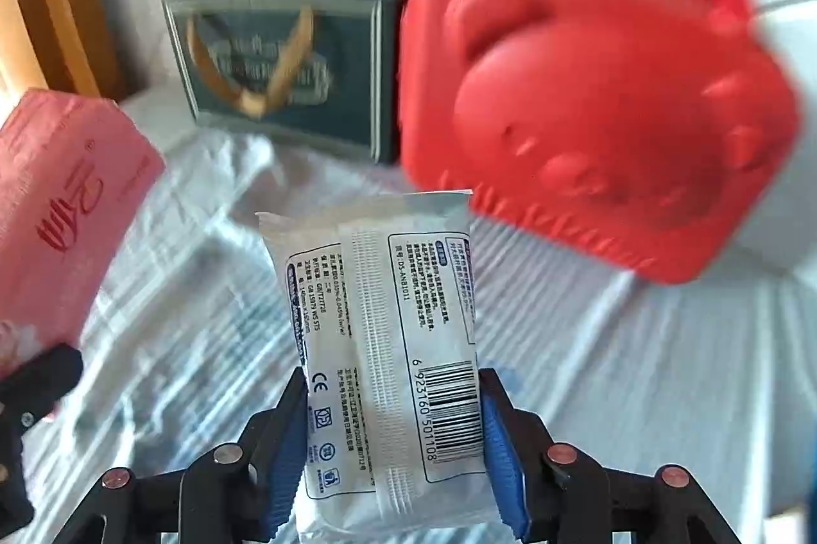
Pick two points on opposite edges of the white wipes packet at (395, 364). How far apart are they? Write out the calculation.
Actual size: about 4.7 cm
Opposite edges: (306, 376), (475, 355)
Apparent size = sqrt((475 - 306)^2 + (376 - 355)^2) = 170 px
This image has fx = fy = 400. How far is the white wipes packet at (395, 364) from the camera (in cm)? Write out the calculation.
Distance from the camera = focal length * actual size / apparent size = 400 * 4.7 / 170 = 11.1 cm
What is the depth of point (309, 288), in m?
0.11
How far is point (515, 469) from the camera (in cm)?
7.1
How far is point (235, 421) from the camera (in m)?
0.23
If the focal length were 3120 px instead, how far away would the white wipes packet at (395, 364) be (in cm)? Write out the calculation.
Distance from the camera = focal length * actual size / apparent size = 3120 * 4.7 / 170 = 86.3 cm
